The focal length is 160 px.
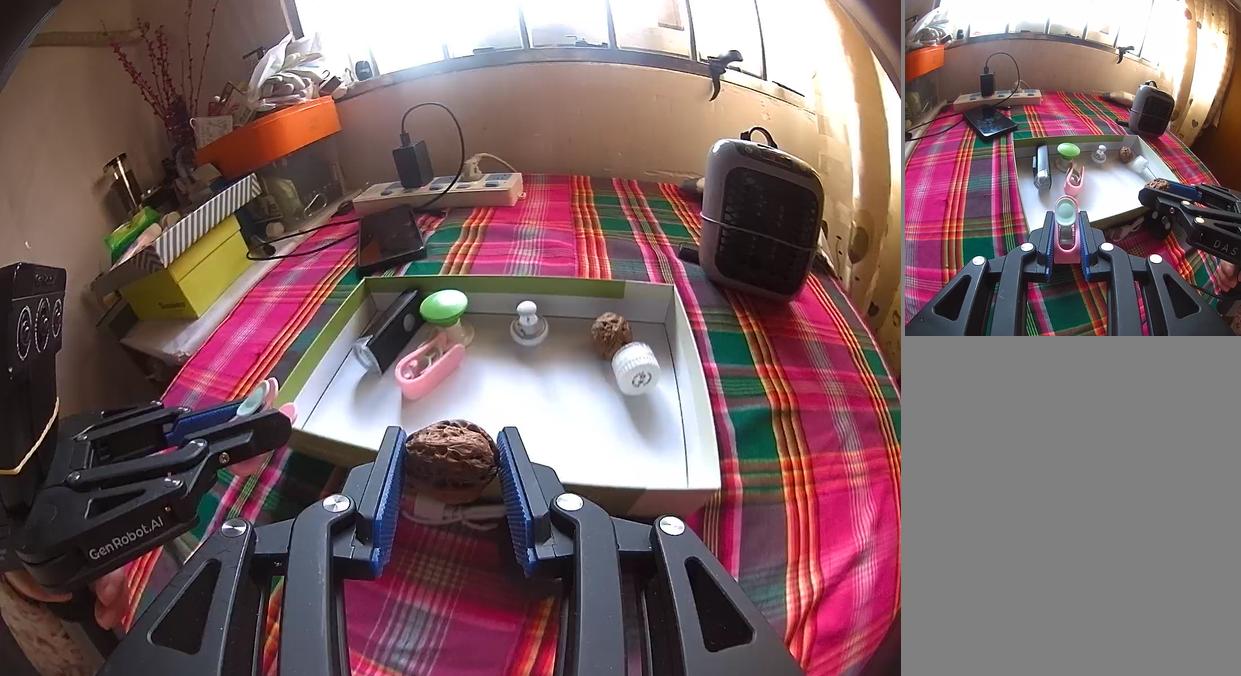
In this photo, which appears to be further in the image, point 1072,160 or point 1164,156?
point 1164,156

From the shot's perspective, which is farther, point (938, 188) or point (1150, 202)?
point (938, 188)

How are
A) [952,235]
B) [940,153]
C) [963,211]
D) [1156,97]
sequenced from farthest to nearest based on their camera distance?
[1156,97] → [940,153] → [963,211] → [952,235]

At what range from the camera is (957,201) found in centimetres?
16.3

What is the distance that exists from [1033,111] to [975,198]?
0.27m

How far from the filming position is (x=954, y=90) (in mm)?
397

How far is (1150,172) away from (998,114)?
34.2 centimetres

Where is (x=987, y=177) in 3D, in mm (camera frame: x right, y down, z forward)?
(-122, 12, 202)

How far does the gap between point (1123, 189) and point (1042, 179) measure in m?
0.12

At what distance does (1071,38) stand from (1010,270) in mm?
643

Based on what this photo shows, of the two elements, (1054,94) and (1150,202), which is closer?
(1150,202)

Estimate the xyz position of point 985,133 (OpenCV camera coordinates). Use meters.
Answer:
(-0.162, -0.066, 0.260)

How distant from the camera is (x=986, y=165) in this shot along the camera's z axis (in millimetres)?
218

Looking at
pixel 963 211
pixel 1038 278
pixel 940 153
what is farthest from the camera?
pixel 940 153

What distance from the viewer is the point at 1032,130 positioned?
305 mm

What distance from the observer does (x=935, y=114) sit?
1.035 ft

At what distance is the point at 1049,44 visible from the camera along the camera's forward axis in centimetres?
43.4

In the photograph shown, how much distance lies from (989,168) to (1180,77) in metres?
0.65

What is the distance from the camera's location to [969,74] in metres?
0.39

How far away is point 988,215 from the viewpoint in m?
0.16

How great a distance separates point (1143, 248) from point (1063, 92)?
586mm

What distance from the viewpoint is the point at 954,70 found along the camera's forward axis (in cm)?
35.2

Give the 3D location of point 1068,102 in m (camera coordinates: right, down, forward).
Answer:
(-0.011, -0.204, 0.469)
